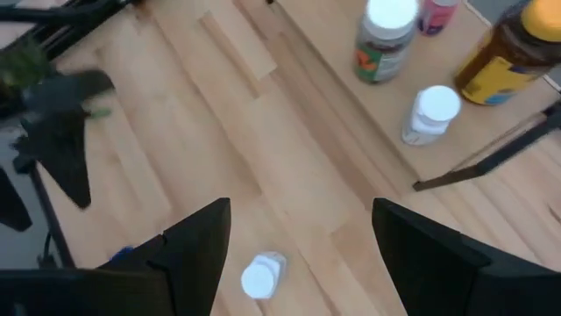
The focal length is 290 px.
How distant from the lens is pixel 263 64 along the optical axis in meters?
0.49

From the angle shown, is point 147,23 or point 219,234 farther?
point 147,23

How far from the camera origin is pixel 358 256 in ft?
1.31

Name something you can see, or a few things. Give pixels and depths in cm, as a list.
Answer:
- white bottle (261, 276): 33.3 cm

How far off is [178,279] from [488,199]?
443 mm

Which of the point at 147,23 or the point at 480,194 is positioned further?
the point at 147,23

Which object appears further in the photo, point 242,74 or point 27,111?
point 242,74

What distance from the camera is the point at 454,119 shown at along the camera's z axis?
0.36 m

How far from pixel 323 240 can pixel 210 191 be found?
7.51 inches

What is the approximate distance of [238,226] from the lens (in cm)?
43.7

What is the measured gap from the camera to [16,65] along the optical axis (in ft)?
1.53

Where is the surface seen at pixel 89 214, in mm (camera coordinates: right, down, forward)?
(-324, 95, 489)

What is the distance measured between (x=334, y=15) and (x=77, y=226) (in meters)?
0.55

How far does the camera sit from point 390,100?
388 mm

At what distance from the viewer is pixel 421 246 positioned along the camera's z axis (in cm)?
7.7

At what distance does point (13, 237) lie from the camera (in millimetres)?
499

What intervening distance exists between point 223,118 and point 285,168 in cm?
13.8

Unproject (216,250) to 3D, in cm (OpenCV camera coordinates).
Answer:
(-1.9, 2.8, 8.8)
